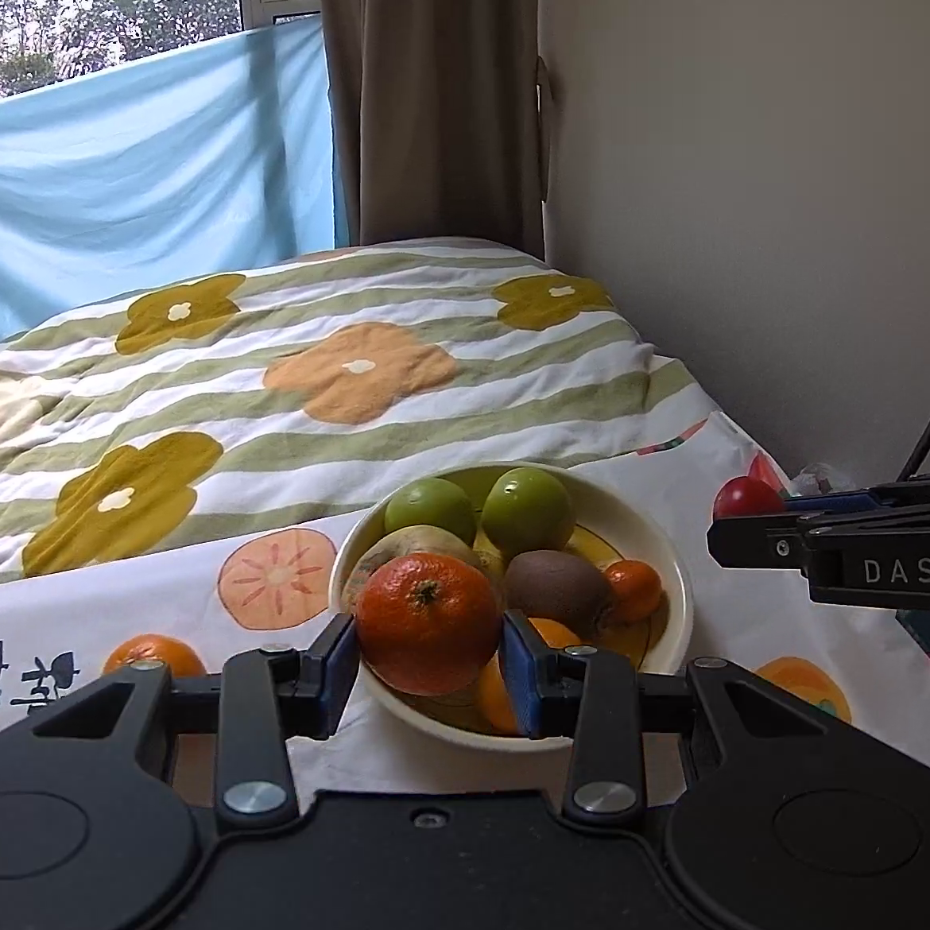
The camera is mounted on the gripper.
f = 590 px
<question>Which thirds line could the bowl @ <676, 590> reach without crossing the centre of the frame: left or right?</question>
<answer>right</answer>
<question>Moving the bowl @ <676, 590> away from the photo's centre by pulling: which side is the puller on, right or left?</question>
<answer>right</answer>
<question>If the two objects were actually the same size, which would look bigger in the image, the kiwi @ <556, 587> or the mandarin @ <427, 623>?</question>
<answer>the mandarin</answer>
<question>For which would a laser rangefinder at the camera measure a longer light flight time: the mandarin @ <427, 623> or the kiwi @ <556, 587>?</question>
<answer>the kiwi</answer>
